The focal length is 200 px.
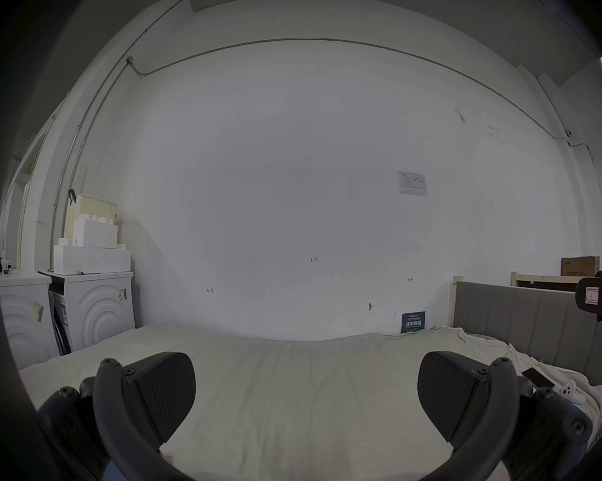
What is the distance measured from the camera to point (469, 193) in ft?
3.891

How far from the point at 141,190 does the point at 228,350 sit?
136.1cm

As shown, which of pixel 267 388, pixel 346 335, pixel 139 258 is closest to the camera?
pixel 267 388

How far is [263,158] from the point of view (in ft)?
4.043

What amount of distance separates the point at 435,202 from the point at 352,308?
0.920 meters

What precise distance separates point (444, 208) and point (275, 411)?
1.492 meters

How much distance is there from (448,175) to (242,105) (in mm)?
1631

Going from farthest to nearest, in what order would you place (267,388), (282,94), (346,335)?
(282,94), (346,335), (267,388)

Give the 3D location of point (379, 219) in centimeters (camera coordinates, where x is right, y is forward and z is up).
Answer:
(47.7, 117.7, 13.0)

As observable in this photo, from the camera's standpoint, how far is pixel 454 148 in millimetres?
1230

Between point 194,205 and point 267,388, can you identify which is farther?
point 194,205

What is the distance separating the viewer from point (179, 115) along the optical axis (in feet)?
4.280

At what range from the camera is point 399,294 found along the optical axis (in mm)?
1123

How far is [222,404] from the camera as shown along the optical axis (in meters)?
0.437

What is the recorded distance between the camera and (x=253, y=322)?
1121mm

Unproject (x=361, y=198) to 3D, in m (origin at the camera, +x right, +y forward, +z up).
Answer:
(0.368, 1.193, 0.259)

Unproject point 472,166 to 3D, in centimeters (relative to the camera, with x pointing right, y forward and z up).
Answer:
(141.5, 121.1, 64.6)

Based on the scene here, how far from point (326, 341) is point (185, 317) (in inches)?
35.99

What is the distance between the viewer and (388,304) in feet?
3.665

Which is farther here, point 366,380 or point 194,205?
point 194,205

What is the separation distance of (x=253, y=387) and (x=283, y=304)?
23.51 inches

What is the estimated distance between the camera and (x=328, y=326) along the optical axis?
110.9 centimetres
